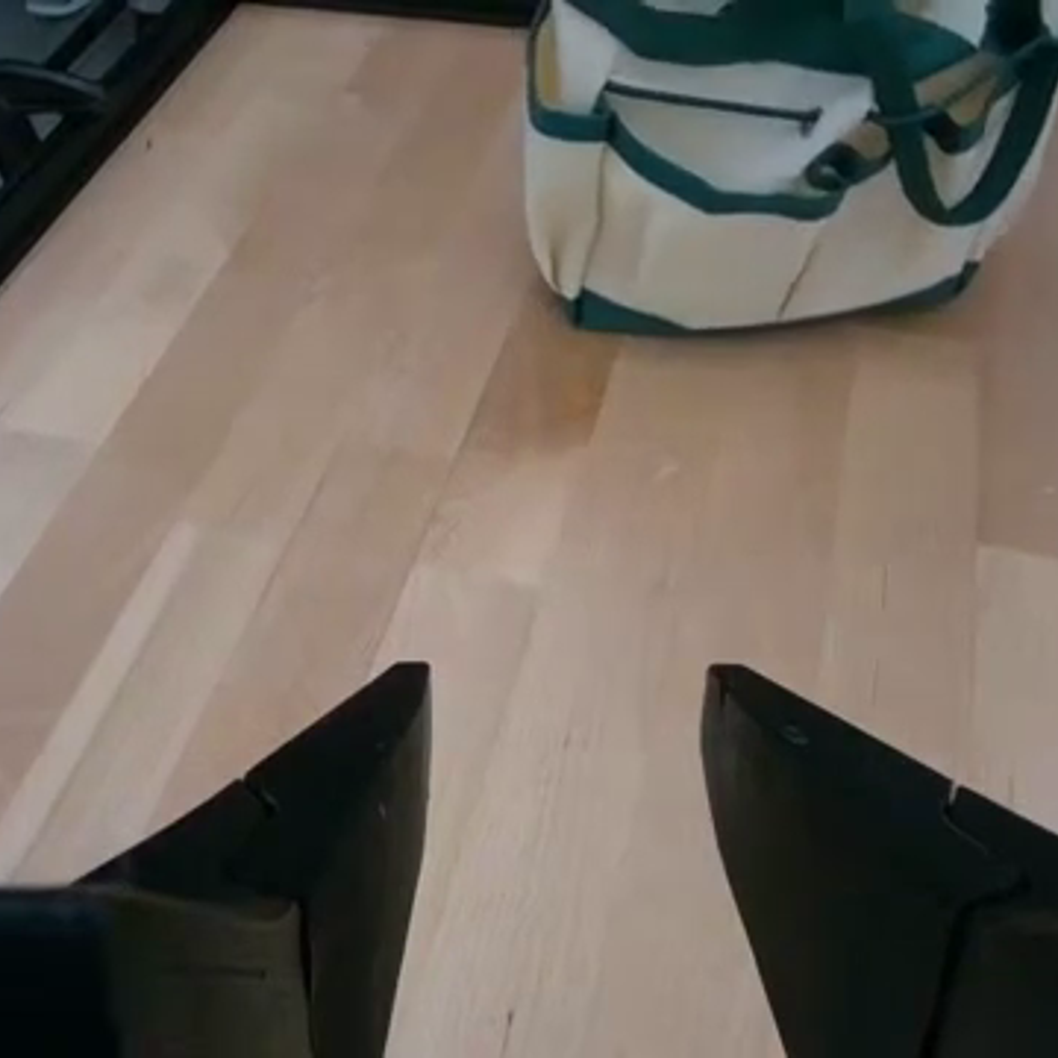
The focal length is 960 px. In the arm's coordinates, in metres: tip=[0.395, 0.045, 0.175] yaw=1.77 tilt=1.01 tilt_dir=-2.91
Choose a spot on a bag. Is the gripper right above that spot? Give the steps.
Bag: pixel (724, 119)
Where the gripper would land: (545, 1027)
Gap right in the picture ≈ 0.067 m
Gap up in the picture ≈ 0.248 m
Picture right, in the arm's axes = (cos(yaw), sin(yaw)) = (cos(1.77), sin(1.77)) = (-0.198, 0.980)
Picture up, in the arm's axes = (-sin(yaw), cos(yaw)) = (-0.980, -0.198)
Move = gap right × picture right + gap up × picture up = 0.067 × (-0.198, 0.980) + 0.248 × (-0.980, -0.198) = (-0.256, 0.017) m
Goal = tip + move = (0.395, 0.045) + (-0.256, 0.017) = (0.139, 0.062) m
Length of the move = √((-0.256)² + 0.017²) = 0.257 m
Lined up (within 0.02 m)? 0.257 ≥ 0.02, so no
